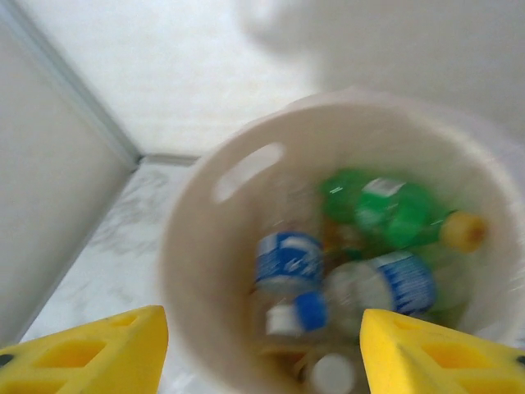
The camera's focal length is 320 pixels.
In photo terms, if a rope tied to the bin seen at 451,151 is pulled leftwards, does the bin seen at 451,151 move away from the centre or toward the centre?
Toward the centre.
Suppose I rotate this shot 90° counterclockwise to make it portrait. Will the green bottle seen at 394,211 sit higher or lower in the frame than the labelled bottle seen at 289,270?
Higher.
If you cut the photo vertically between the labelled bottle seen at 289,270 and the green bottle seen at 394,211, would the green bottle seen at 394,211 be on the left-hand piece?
No.
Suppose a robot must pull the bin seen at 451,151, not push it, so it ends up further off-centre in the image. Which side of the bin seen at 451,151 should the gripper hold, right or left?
Right.
